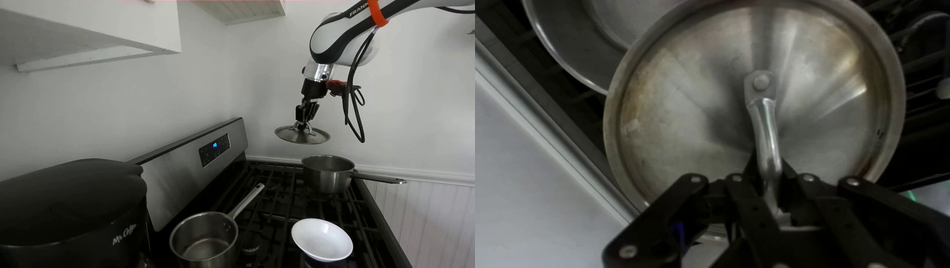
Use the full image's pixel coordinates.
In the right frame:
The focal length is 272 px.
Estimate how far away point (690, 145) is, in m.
0.17
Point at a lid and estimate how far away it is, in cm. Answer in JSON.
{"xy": [693, 111], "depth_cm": 16.3}
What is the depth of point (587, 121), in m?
0.43
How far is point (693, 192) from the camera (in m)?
0.12
